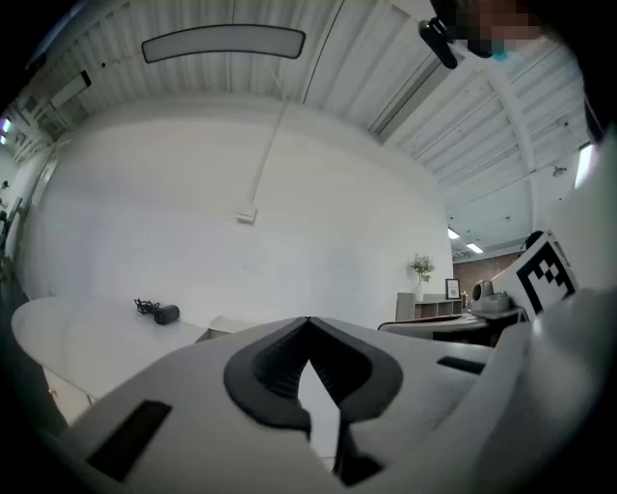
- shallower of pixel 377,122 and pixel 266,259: pixel 266,259
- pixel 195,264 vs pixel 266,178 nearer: pixel 195,264
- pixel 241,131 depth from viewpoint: 32in
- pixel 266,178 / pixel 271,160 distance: 6in
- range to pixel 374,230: 36in
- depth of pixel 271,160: 32in
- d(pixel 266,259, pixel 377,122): 68in
